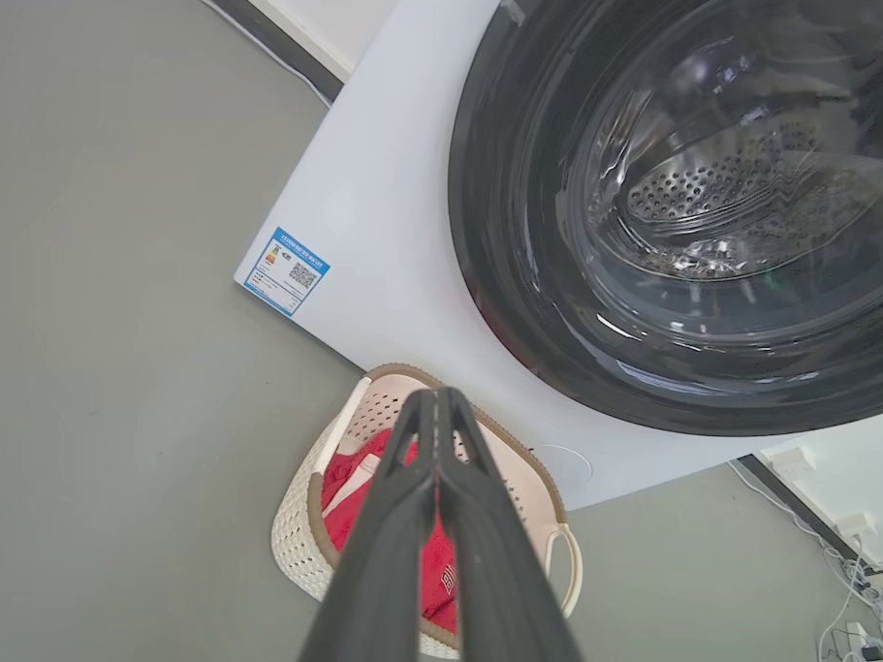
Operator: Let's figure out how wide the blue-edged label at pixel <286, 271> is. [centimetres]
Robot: 6.8 centimetres
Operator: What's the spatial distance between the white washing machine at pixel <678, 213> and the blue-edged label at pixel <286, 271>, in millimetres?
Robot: 415 millimetres
